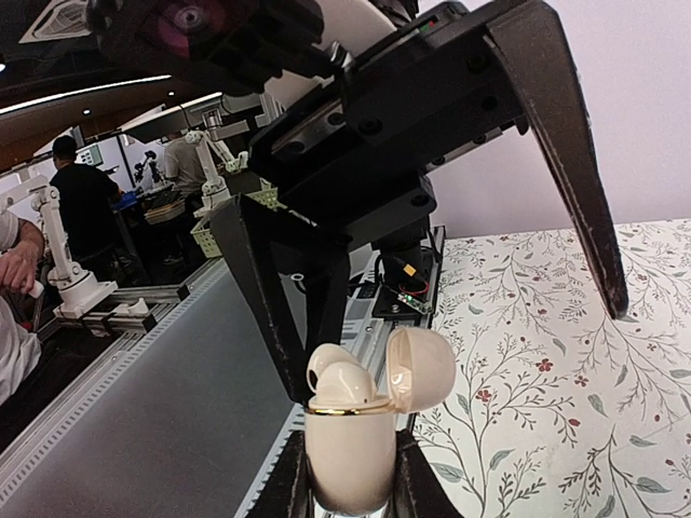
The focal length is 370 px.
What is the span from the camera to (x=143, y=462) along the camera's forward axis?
0.330 metres

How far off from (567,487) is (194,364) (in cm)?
48.6

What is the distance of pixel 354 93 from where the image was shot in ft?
0.347

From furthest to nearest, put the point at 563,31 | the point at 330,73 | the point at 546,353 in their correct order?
the point at 546,353
the point at 330,73
the point at 563,31

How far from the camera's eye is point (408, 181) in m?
0.145

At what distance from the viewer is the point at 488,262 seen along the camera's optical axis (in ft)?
1.847

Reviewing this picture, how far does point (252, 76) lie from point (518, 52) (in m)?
0.068

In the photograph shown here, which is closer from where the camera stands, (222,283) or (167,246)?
(222,283)

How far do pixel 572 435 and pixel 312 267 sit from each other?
280 mm

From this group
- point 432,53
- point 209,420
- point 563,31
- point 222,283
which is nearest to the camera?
point 563,31

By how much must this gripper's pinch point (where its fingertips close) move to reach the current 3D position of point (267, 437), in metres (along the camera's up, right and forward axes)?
(-0.135, -0.084, 0.251)

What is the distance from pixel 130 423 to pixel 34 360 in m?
0.508

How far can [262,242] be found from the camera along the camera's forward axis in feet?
0.427

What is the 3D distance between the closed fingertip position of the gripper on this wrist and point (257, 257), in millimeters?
68

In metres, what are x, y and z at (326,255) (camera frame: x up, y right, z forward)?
(0.001, -0.009, 0.161)

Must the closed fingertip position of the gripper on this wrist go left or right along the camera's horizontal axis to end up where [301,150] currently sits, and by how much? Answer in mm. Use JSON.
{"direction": "left", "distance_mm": 19}

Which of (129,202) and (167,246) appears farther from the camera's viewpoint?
(167,246)

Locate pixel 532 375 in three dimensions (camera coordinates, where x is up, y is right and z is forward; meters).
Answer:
(-0.122, 0.192, 0.333)

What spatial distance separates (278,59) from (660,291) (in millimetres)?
531

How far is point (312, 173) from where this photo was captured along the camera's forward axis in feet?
0.463

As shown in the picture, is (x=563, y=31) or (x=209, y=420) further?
(x=209, y=420)

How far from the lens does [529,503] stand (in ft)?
0.704

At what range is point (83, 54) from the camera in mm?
3207

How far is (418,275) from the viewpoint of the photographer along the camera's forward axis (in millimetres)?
526

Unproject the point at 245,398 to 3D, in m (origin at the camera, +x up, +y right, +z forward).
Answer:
(-0.170, -0.121, 0.407)

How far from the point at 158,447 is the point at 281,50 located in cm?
43.4

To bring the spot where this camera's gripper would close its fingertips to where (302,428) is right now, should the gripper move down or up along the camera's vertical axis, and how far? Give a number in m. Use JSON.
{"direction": "down", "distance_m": 0.124}
